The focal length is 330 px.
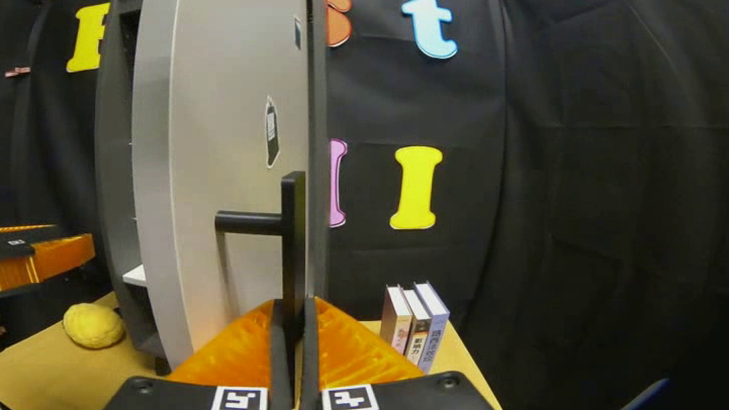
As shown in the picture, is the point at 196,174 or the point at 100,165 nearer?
the point at 196,174

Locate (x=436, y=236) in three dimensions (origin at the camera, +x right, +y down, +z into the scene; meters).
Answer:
(0.223, 0.115, 0.984)

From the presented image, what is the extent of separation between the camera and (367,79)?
33.20 inches

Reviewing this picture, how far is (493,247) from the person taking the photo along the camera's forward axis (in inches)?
39.83

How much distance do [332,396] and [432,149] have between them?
2.967 ft

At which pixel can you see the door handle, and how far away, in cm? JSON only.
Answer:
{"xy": [291, 241], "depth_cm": 11.4}

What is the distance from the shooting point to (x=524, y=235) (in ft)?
2.970

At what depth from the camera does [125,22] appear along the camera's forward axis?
34.1 centimetres

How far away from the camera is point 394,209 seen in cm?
94.3

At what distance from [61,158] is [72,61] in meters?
0.367

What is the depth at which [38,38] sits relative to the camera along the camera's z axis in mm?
528

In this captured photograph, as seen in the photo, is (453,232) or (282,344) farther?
(453,232)

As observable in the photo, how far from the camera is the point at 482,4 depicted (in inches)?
33.52

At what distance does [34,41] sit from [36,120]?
1.162ft

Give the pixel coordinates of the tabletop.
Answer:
(47,378)

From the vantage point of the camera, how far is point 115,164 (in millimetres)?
399

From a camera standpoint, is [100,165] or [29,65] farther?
[29,65]

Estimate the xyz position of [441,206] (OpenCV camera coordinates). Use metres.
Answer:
(0.233, 0.011, 0.963)

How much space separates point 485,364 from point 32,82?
1.929 m
